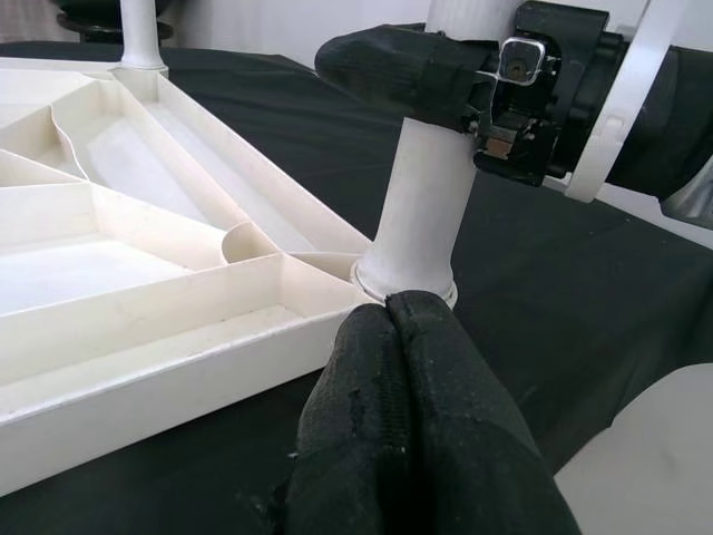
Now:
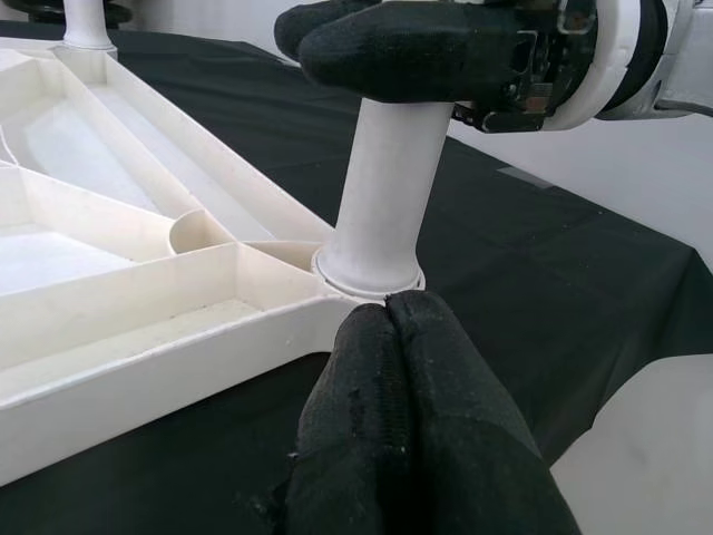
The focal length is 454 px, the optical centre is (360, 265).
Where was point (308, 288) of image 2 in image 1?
[346, 297]
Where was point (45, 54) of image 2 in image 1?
[105, 75]
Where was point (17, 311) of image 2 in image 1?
[96, 313]
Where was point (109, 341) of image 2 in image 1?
[170, 341]
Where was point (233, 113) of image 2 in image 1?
[272, 126]
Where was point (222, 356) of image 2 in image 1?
[270, 356]
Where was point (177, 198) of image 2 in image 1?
[226, 211]
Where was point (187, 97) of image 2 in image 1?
[230, 111]
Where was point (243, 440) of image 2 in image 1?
[288, 433]
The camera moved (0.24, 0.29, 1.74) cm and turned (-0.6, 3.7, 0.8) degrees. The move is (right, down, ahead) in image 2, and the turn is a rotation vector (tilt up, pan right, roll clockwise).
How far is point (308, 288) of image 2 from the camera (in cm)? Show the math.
In image 1: (346, 297)
Lens distortion: small
Corrected for the turn = (346, 297) rotated by (0.6, -3.7, -0.8) degrees = (317, 293)
Shift in x = 317 - 308 = 9 px, too small to triangulate
Depth by eye: about 20.4 cm
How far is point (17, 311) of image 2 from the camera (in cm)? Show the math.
In image 1: (96, 313)
Lens distortion: small
Corrected for the turn = (96, 313) rotated by (0.6, -3.7, -0.8) degrees = (56, 314)
Shift in x = 56 - 17 = 39 px
Pixels from centre = 56 - 360 = -304 px
Depth = (focal length * move right - pixels from centre * move ahead) / shift = (454 * 0.24 - (-304) * 1.74) / 39 = (108.96 - (-528.96)) / 39 = 637.92 / 39 = 16.4 cm
